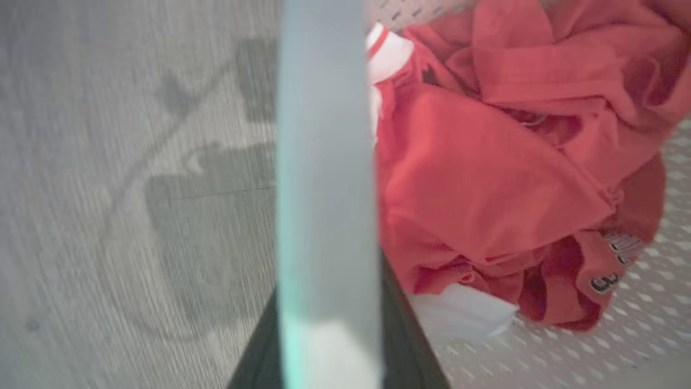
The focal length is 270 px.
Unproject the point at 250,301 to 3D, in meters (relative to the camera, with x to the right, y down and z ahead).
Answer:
(-0.076, 0.092, 0.212)

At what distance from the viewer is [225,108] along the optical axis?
0.594ft

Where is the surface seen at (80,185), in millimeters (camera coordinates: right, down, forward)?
(-181, -1, 174)

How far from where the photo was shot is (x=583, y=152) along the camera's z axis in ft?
0.46

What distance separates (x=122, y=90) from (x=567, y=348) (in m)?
0.32

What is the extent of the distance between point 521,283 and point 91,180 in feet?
0.98

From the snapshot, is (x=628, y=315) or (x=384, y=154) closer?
(x=384, y=154)

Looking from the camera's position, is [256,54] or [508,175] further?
[256,54]

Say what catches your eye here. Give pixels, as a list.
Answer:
- pale handle [327, 162]

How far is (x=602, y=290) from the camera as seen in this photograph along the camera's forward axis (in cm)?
16.5

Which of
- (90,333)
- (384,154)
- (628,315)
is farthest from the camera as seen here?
(90,333)

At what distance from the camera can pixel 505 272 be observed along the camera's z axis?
0.17m

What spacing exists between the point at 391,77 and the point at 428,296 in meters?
0.13

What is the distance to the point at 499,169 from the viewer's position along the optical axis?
13.8 cm

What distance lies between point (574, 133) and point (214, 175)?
0.23 metres

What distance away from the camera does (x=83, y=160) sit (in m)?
0.17

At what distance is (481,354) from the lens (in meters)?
0.16

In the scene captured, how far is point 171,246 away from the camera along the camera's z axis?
0.19 meters
